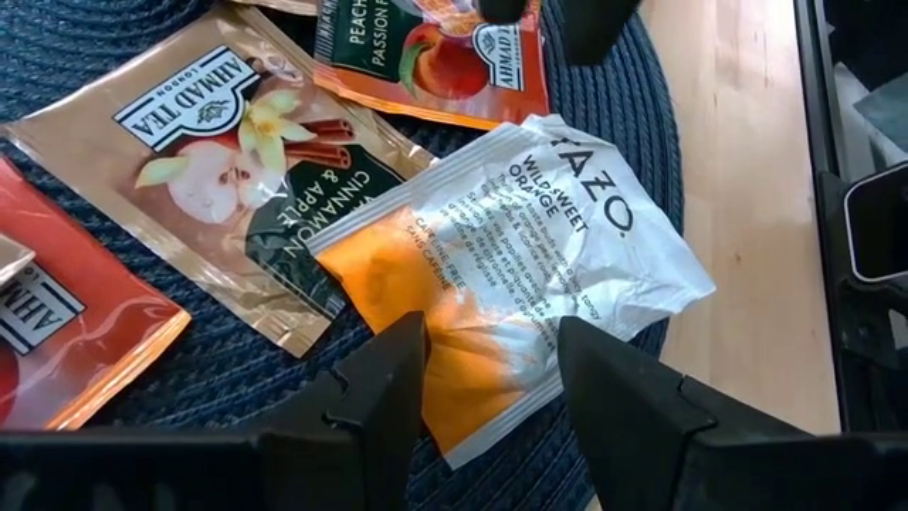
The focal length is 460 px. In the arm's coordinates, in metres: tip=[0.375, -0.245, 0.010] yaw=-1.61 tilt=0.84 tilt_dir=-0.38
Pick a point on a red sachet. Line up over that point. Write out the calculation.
Red sachet: at (64, 334)
Spot straight below the gripper: (499, 339)
Error right in the image ≈ -0.084 m
Error up in the image ≈ -0.007 m
Image right, in the arm's axes = (cos(yaw), sin(yaw)) = (cos(-1.61), sin(-1.61)) = (-0.039, -0.999)
Image up, in the arm's axes = (-sin(yaw), cos(yaw)) = (0.999, -0.039)
Move = error right × image right + error up × image up = -0.084 × (-0.039, -0.999) + (-0.007) × (0.999, -0.039) = (-0.004, 0.084) m
New position = tip + move = (0.375, -0.245) + (-0.004, 0.084) = (0.371, -0.161) m
Distance to move = √((-0.004)² + 0.084²) = 0.084 m
Lined up to begin with (within 0.02 m)? 0.084 ≥ 0.02, so no
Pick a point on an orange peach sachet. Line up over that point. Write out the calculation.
Orange peach sachet: at (447, 64)
Spot straight below the gripper: (499, 339)
Error right in the image ≈ -0.016 m
Error up in the image ≈ 0.076 m
Image right, in the arm's axes = (cos(yaw), sin(yaw)) = (cos(-1.61), sin(-1.61)) = (-0.039, -0.999)
Image up, in the arm's axes = (-sin(yaw), cos(yaw)) = (0.999, -0.039)
Move = error right × image right + error up × image up = -0.016 × (-0.039, -0.999) + 0.076 × (0.999, -0.039) = (0.077, 0.013) m
New position = tip + move = (0.375, -0.245) + (0.077, 0.013) = (0.452, -0.232) m
Distance to move = √(0.077² + 0.013²) = 0.078 m
Lined up to begin with (within 0.02 m)? 0.078 ≥ 0.02, so no
